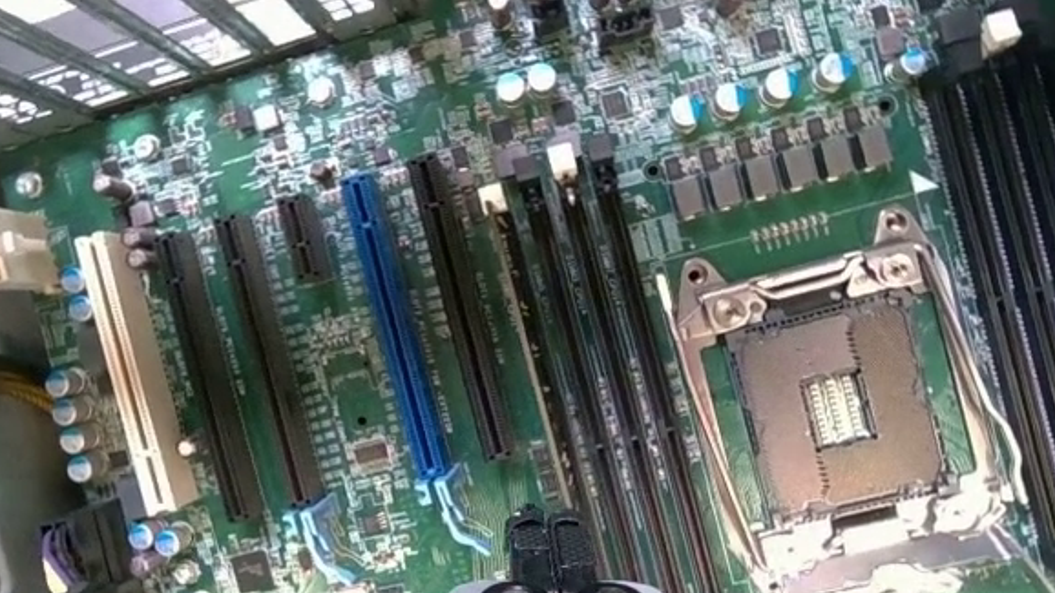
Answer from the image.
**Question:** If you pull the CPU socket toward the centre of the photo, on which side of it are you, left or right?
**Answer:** left

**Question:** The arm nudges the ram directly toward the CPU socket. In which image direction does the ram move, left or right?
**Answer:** right

